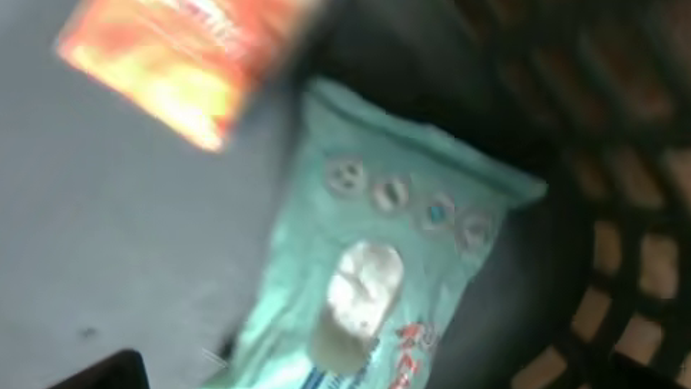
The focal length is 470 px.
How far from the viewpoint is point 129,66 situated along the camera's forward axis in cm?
14.9

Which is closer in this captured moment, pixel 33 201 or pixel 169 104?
pixel 169 104

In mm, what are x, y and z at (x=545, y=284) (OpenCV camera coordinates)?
(78, 35, 177)

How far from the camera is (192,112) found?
0.152 metres

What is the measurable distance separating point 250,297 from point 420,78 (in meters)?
0.104

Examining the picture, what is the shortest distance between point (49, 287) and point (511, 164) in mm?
181

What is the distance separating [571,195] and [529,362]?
6.8 cm

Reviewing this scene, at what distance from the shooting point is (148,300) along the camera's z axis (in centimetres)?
18.3

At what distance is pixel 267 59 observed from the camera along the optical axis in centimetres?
15.6

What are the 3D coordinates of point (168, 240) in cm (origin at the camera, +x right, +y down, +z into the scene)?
(-6.7, 1.7, 17.8)

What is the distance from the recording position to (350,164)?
0.161 meters

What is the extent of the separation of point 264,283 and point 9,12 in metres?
0.127

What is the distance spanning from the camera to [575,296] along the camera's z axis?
177 mm

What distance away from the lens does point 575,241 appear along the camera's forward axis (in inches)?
6.83

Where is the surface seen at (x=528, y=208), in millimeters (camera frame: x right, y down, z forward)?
(69, 5, 172)

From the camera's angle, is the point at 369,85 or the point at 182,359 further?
the point at 182,359

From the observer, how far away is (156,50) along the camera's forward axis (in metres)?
0.148

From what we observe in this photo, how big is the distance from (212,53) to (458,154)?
0.284 ft

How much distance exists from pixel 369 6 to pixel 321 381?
13.2 centimetres

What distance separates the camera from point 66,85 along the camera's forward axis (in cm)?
16.8
